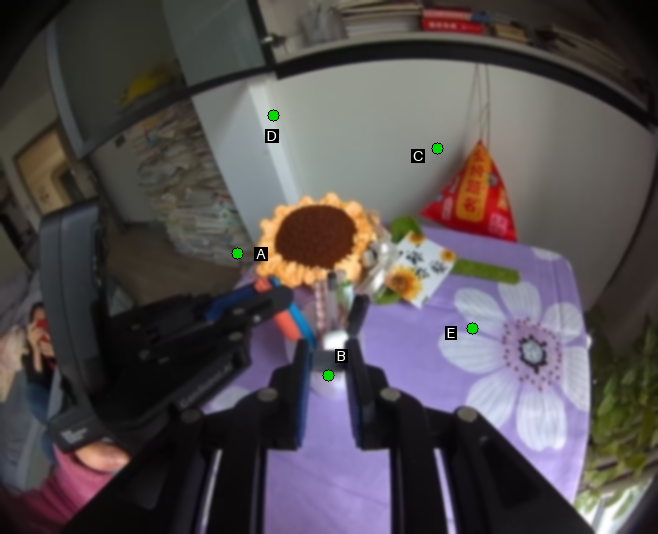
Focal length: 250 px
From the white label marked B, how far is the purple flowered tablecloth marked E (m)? 0.251m
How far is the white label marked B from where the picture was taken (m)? 0.121m
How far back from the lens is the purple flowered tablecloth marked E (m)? 0.285m
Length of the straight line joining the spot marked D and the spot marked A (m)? 0.786m
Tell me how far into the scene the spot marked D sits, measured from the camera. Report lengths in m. 0.566m
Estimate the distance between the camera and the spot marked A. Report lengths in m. 1.220m
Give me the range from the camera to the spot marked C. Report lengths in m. 0.486m
